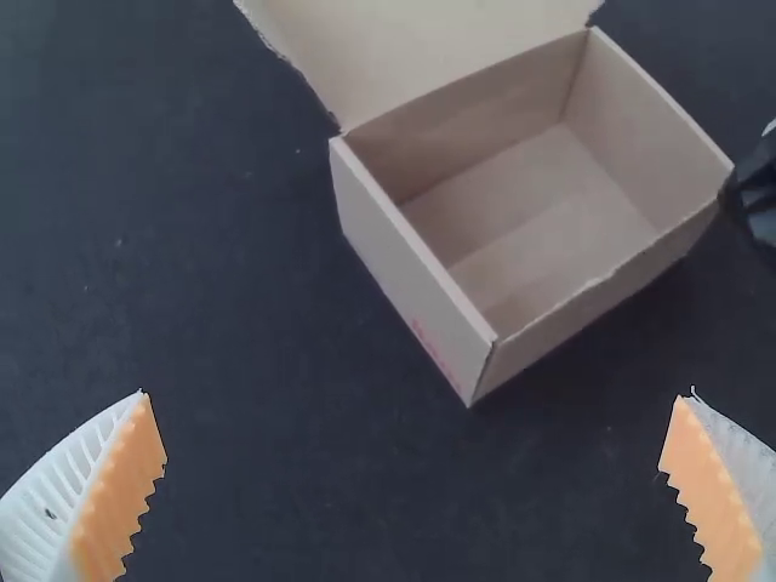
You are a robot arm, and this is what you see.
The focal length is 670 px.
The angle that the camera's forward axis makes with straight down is 25°.
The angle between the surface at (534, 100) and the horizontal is 90°.
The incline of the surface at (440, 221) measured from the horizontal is 1°.
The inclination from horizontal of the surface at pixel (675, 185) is 89°.
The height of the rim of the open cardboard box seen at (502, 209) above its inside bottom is 9.0 cm.
